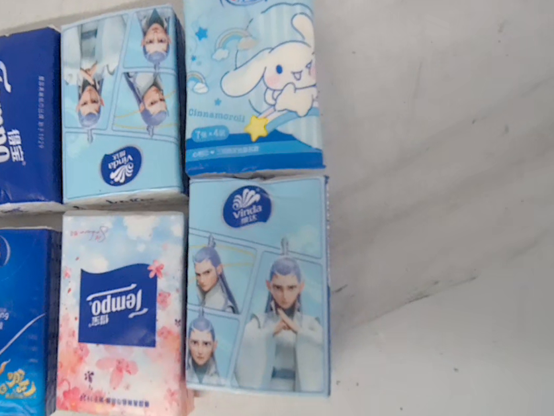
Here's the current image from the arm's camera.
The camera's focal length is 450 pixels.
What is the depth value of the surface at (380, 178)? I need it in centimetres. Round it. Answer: 19
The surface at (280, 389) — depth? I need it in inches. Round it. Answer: 6
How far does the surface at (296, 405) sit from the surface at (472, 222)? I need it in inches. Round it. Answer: 4
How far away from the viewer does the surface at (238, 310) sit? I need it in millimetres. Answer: 160
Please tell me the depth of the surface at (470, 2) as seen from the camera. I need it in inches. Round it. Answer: 8
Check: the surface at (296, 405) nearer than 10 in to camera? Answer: yep
